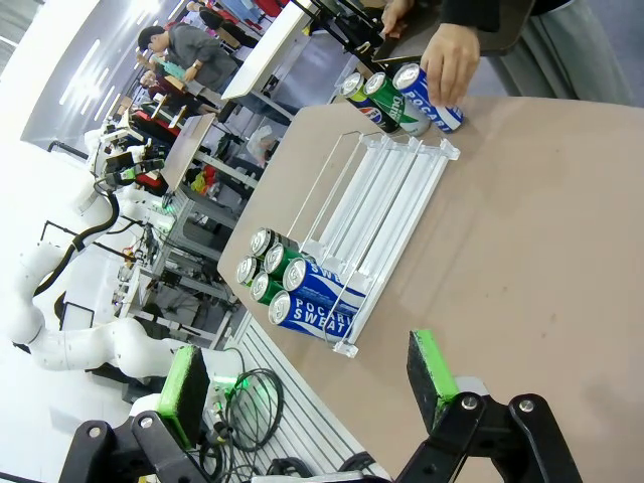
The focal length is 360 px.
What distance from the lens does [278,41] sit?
6.054ft

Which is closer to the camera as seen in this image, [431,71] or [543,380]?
[543,380]

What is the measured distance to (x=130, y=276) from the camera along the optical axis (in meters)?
2.62

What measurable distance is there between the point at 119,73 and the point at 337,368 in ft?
17.74

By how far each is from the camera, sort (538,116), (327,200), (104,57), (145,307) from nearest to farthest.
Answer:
(538,116) < (327,200) < (145,307) < (104,57)

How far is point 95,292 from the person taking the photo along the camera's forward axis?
8.541ft

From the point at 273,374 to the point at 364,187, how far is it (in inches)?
21.90

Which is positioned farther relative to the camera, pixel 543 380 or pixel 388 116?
pixel 388 116

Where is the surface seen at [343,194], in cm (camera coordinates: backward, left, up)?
(-75.0, -4.2, 11.8)

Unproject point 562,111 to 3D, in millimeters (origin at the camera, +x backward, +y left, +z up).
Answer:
(-427, -352, 207)

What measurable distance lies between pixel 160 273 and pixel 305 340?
223.3 cm

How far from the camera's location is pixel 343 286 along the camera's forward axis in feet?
1.82

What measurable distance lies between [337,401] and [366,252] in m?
0.26

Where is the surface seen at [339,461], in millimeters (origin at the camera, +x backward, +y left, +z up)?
(-676, -34, -435)

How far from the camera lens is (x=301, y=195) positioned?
89.8cm

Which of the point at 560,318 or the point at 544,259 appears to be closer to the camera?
the point at 560,318

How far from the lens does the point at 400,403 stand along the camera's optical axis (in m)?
0.47

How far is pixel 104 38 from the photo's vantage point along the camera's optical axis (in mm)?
3732

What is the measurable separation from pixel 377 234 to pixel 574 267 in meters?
0.34

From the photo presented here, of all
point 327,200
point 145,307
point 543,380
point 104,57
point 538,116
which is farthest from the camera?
point 104,57

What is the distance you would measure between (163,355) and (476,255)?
810 millimetres

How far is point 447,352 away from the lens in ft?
1.48

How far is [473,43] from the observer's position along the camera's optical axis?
1.461 ft
